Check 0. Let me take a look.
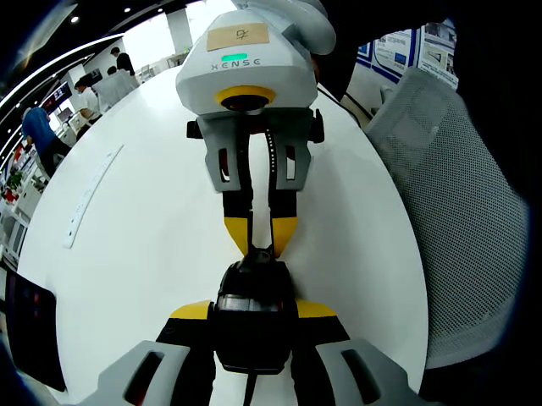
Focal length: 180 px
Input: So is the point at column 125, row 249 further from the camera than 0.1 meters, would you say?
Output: yep
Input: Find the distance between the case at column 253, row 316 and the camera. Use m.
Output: Somewhere near 0.080 meters.
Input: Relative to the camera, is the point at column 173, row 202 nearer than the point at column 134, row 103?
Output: yep
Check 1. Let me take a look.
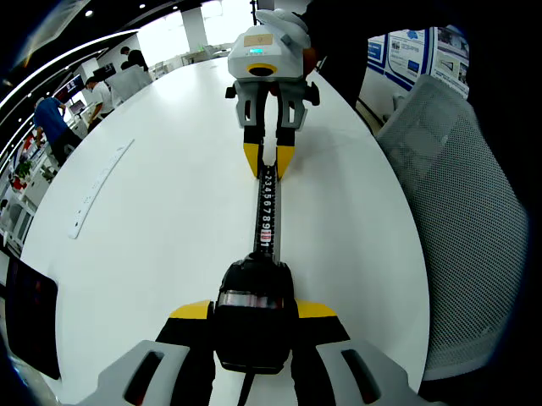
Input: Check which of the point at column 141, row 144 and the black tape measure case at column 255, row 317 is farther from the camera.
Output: Looks like the point at column 141, row 144.
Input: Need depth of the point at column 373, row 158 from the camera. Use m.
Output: About 0.258 meters from the camera.
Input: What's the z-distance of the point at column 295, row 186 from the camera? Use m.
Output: That's 0.232 meters.
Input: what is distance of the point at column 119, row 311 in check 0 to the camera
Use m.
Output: I'd say 0.148 meters.
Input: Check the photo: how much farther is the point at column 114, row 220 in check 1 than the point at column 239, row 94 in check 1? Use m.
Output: 0.036 meters behind.
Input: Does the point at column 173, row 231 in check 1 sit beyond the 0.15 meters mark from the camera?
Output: yep
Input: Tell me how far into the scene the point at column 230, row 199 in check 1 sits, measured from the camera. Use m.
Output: The depth is 0.227 meters.
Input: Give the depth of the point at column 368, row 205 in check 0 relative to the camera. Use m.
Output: Approximately 0.208 meters.
